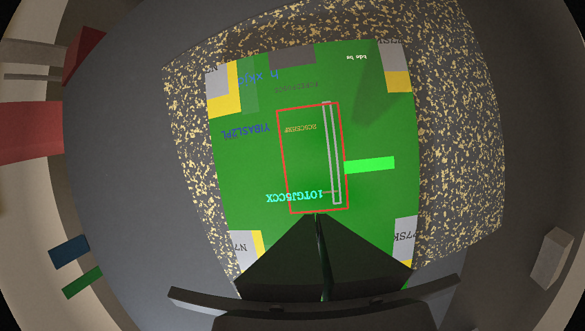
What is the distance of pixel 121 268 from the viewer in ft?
0.750

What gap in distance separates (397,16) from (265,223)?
20.1 centimetres

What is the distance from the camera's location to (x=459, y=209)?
5.18 inches

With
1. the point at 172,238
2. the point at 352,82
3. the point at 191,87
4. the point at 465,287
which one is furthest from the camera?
the point at 465,287

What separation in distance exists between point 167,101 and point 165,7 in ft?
0.407

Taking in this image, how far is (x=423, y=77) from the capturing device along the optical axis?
0.121 metres

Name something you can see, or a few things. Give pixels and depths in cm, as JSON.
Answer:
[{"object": "book", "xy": [316, 143], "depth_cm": 12.8}]

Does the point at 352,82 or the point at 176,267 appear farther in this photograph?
the point at 176,267

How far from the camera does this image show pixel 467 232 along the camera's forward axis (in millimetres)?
133

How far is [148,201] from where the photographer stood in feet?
0.596

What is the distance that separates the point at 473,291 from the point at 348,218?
168.6cm

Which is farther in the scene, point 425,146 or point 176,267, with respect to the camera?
point 176,267

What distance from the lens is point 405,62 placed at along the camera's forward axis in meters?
0.109

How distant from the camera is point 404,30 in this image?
11.6 cm

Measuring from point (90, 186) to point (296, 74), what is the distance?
0.372 metres

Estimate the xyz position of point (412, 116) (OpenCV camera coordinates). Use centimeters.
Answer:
(8.1, -3.3, 11.5)

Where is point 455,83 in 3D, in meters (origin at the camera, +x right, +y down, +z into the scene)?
(0.137, -0.069, 0.116)

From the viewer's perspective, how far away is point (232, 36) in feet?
0.454
